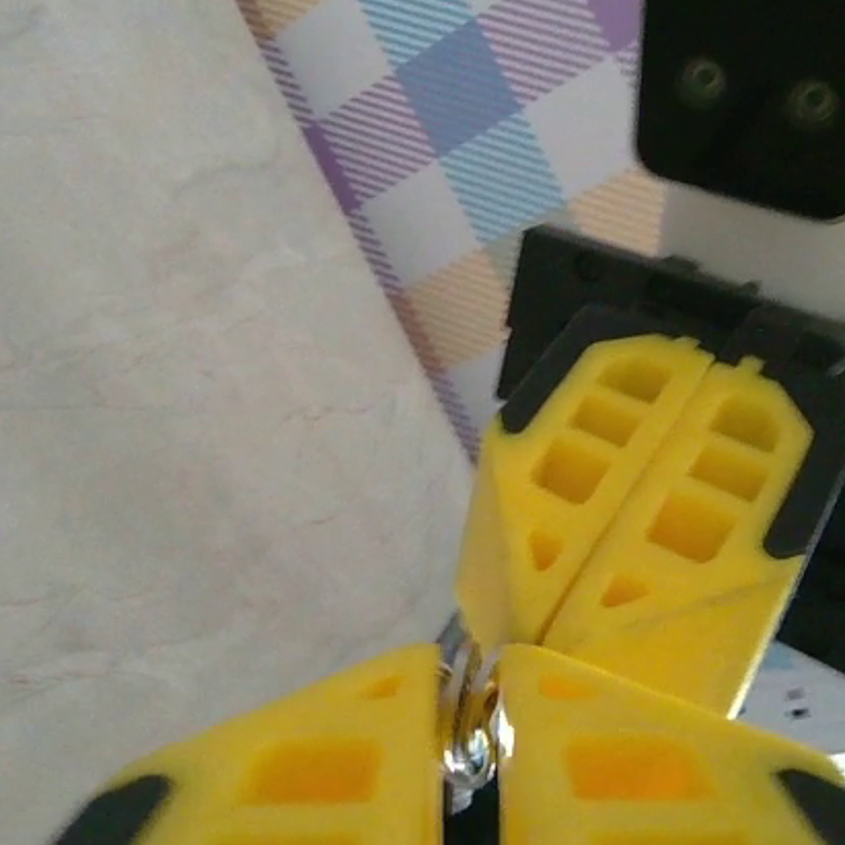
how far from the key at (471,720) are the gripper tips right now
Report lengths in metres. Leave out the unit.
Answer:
0.004
